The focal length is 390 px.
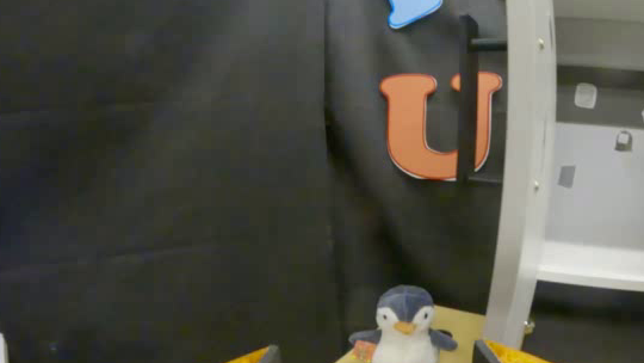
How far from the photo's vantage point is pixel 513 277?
0.186 meters

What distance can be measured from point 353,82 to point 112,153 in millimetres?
627

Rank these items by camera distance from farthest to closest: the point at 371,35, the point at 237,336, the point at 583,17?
the point at 371,35, the point at 237,336, the point at 583,17

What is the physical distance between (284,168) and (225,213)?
0.185 m

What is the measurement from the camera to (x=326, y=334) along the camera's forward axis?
999mm

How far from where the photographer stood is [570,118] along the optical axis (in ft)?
1.799

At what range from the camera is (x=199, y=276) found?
770 mm

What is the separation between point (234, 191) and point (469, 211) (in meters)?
0.557

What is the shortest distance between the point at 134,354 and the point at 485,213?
894 mm

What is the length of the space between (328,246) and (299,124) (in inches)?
14.36

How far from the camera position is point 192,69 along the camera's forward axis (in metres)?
0.726

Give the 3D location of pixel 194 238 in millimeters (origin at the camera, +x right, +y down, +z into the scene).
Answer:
(-270, 132, 763)

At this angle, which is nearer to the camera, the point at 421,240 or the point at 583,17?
the point at 583,17

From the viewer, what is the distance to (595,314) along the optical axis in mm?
520

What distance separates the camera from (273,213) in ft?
2.889

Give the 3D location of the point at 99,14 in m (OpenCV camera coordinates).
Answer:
(-0.443, -0.354, 0.576)

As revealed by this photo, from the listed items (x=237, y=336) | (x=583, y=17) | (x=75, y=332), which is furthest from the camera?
(x=237, y=336)

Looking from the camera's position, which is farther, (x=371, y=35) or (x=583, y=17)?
(x=371, y=35)

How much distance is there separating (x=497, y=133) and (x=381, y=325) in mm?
547

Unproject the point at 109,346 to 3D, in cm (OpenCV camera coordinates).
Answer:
(-46.4, 38.3, 64.0)

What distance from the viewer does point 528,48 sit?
165 millimetres

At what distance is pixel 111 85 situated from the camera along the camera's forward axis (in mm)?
623
